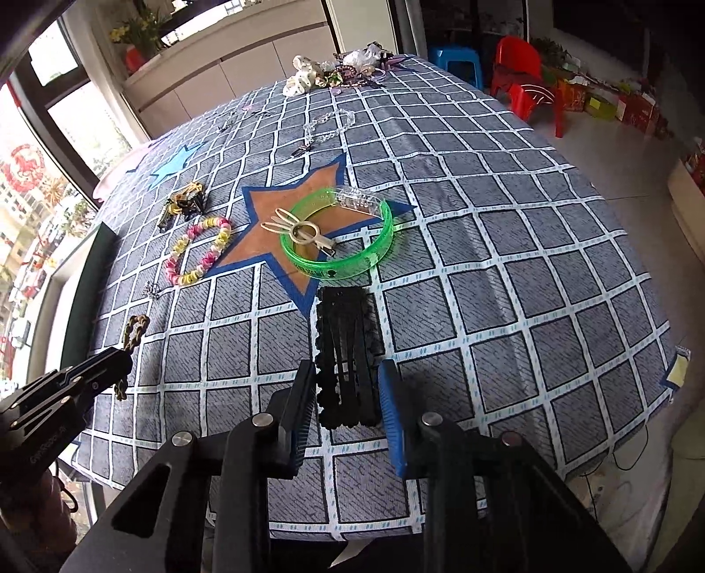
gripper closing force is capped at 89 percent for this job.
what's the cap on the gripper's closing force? it's capped at 89 percent.
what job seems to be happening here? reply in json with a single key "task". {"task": "picking up or placing a hair accessory on a table"}
Is the black hair clip at (346, 353) out past 50mm from the camera? Yes
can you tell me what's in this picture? a gripper is reaching over a table with a grey checked cloth, where hair accessories and bracelets are spread out near a bright window.
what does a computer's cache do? it keeps frequently used data close at hand so it can be fetched faster.
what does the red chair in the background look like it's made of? it looks like it's made of plastic.
